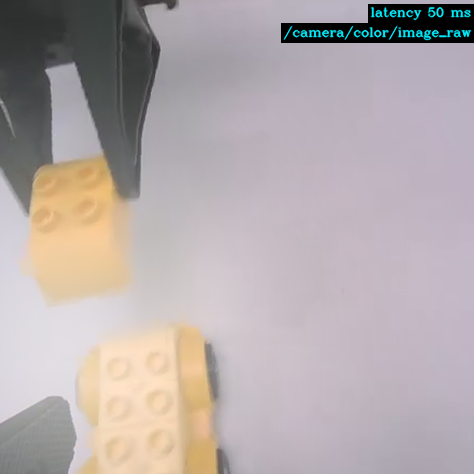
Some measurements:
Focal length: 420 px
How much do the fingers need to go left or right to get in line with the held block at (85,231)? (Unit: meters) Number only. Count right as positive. -0.068
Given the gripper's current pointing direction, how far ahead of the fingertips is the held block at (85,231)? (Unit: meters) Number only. 0.071
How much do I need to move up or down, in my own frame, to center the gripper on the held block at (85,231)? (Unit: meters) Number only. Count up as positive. 0.017
